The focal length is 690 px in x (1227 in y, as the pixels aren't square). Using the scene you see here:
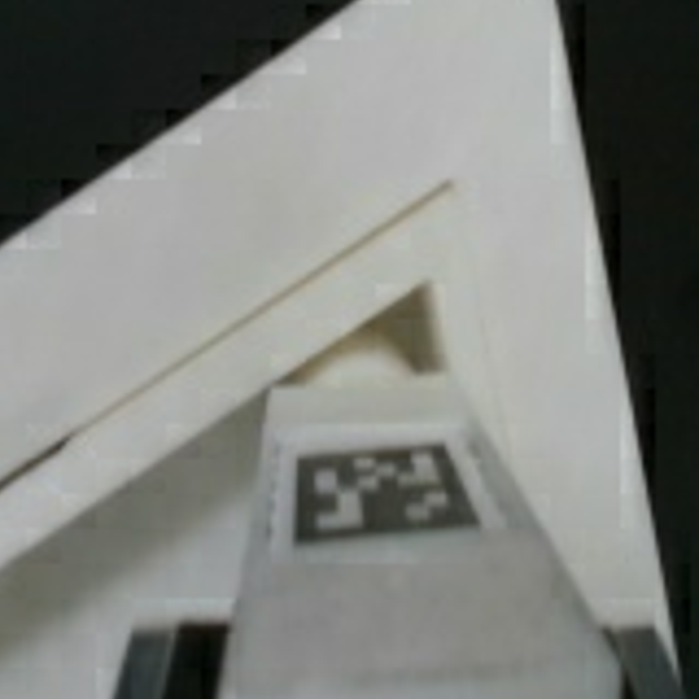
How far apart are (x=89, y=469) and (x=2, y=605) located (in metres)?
0.04

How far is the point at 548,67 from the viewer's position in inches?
4.15

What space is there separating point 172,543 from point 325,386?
0.04m

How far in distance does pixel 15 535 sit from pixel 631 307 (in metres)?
0.12

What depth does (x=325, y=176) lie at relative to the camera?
10.7 centimetres

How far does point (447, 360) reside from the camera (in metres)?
0.11

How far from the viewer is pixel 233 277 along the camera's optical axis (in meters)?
0.11

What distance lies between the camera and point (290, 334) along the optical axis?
110 mm

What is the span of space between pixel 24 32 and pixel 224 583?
73 millimetres

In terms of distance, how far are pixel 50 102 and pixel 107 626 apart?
6.0cm

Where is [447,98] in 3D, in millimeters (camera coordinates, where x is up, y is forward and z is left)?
(22, 106, -15)

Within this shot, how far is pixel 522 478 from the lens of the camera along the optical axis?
0.11m

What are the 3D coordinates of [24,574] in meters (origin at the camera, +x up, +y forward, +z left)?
(-0.026, 0.142, 0.066)

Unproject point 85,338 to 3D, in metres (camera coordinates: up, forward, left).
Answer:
(0.001, 0.110, 0.042)

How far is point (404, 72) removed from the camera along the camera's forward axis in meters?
0.10

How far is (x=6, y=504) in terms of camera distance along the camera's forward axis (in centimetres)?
11.3

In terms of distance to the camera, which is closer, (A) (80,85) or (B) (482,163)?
(B) (482,163)

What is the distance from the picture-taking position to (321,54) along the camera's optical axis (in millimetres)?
105

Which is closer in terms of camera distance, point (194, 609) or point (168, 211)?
point (168, 211)
